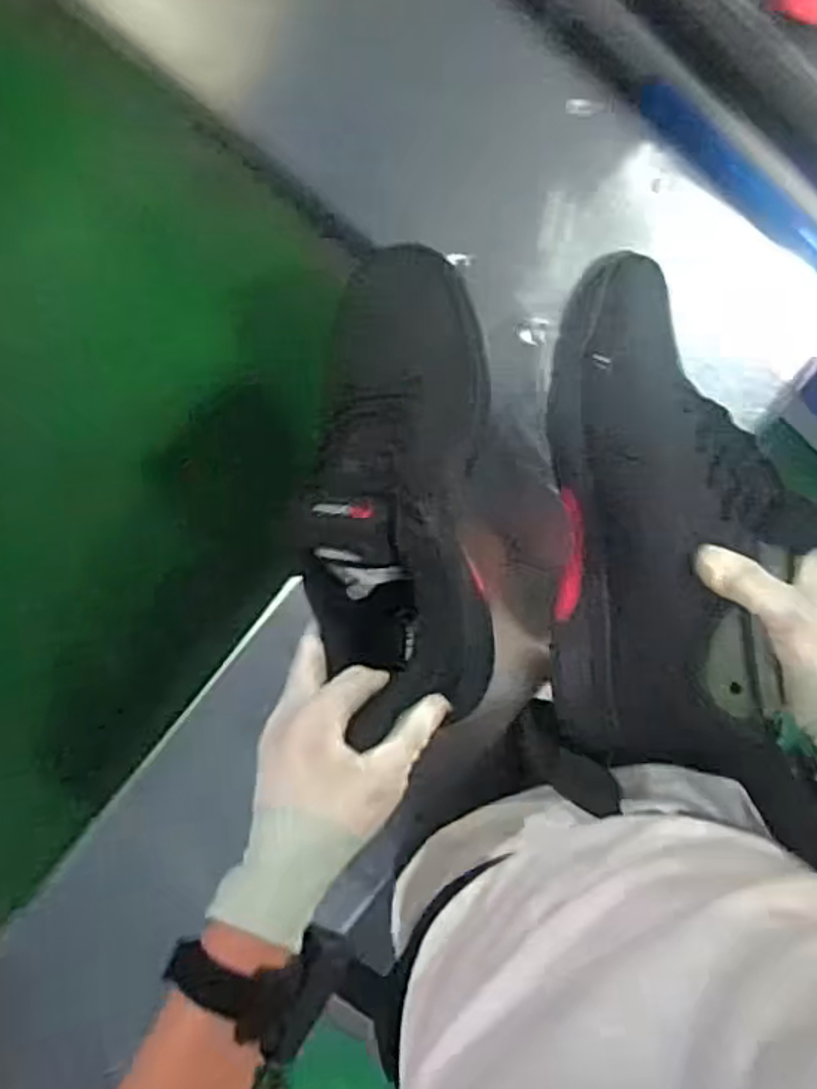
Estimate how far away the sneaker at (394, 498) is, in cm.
53.1
